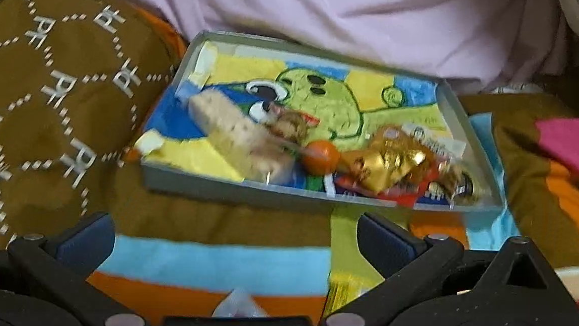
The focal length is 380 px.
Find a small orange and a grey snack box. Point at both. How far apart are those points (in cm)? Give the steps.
Small orange: pixel (319, 155), depth ~ 34.0 cm
Grey snack box: pixel (162, 178), depth ~ 31.9 cm
Offset across the image ~ 14.1 cm
Depth offset = 34.0 - 31.9 = 2.1 cm
Straight-line distance = sqrt(offset across the image**2 + depth offset**2) = sqrt(14.1**2 + 2.1**2) = 14.3 cm
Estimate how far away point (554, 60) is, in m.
0.43
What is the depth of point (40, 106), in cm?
29.3
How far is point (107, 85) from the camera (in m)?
0.33
